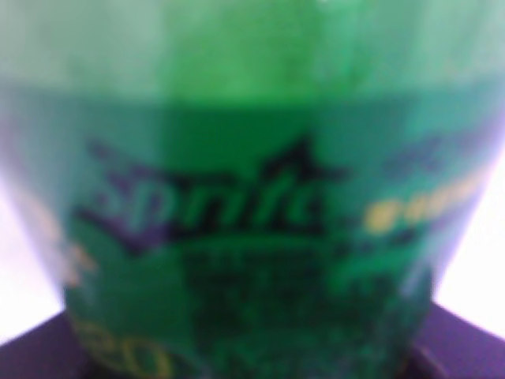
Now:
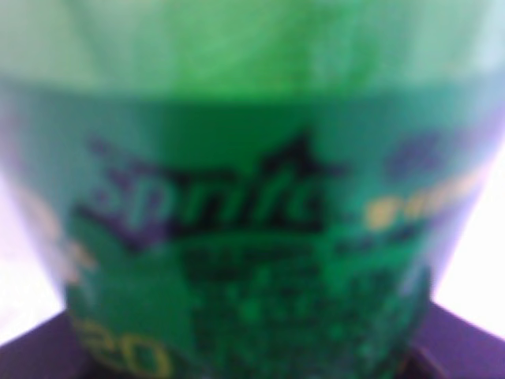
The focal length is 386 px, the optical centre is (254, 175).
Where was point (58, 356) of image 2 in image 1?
on the gripper
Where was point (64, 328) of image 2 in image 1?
on the gripper
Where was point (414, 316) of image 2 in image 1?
on the gripper
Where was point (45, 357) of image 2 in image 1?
on the gripper
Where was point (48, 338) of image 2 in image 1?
on the gripper
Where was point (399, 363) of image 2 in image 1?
on the gripper
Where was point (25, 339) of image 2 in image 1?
on the gripper
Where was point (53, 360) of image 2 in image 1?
on the gripper
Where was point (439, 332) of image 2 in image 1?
on the gripper
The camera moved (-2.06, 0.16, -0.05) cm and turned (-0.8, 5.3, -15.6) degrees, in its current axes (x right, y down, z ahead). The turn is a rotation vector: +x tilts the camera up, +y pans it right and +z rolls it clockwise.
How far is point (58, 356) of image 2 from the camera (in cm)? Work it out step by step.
In image 1: it moves with the camera, so can't triangulate
Depth ≈ 6.0 cm
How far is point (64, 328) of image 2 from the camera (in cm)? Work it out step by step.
In image 1: it moves with the camera, so can't triangulate
Depth ≈ 6.9 cm
